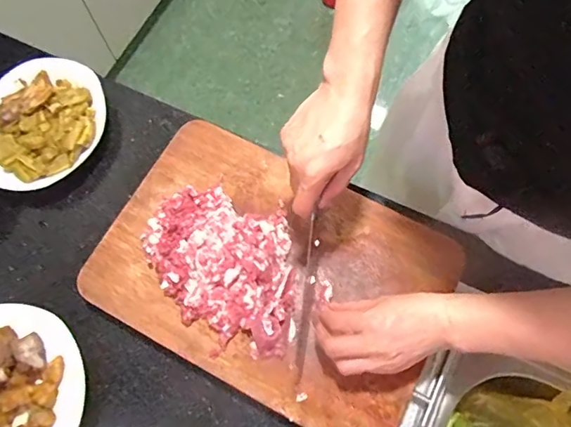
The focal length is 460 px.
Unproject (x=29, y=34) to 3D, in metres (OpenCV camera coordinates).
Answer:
(-0.670, -0.468, 1.211)

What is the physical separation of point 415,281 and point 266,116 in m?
1.067

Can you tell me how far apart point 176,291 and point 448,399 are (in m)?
0.338

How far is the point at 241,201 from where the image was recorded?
575 millimetres

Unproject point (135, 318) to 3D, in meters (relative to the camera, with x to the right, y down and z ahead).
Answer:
(-0.170, 0.119, 0.524)

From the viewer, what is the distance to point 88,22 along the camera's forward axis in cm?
133.7

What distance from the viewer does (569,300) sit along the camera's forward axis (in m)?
0.386

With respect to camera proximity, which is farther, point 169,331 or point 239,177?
point 239,177

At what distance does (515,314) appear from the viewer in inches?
15.93

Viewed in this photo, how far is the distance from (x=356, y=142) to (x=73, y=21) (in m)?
1.184

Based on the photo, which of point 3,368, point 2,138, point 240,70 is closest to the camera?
point 3,368

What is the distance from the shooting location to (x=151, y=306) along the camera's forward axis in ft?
1.738

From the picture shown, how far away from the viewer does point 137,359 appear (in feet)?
1.752

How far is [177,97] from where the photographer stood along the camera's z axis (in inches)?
59.93

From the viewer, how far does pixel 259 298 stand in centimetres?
50.6

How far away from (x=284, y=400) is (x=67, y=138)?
0.419m

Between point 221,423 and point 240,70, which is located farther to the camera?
point 240,70

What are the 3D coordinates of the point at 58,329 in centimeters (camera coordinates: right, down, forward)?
(-25.6, 13.0, 52.0)

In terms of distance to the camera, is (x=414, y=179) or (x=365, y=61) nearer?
(x=365, y=61)

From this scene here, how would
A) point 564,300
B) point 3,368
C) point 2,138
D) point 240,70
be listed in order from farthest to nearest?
point 240,70, point 2,138, point 3,368, point 564,300

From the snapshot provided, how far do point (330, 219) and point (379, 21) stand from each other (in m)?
0.239

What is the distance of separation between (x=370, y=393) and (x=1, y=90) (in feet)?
1.987

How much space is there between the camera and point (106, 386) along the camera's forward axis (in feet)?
1.680
